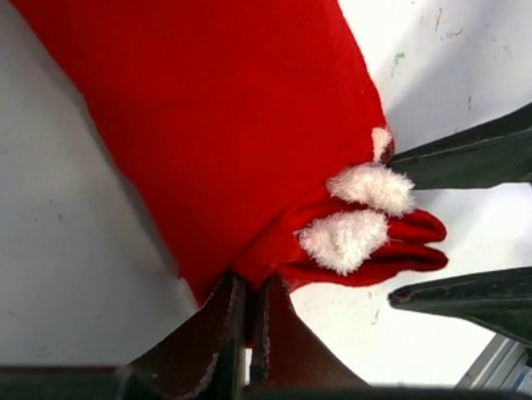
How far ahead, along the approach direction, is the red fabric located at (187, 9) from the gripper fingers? 0.9in
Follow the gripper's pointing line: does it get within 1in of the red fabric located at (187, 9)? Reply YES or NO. NO
